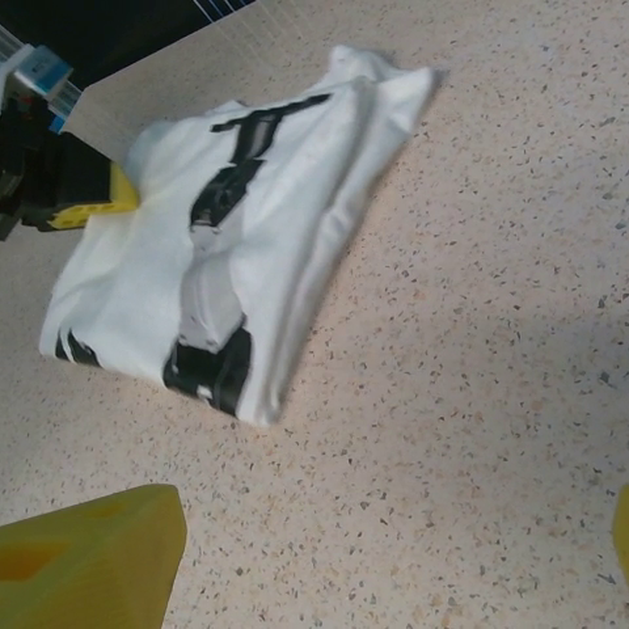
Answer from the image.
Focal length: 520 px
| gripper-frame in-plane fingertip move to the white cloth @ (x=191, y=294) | 4.8 in to the left; 2.0 in down |
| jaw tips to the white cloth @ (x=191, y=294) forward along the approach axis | 8.5 in |
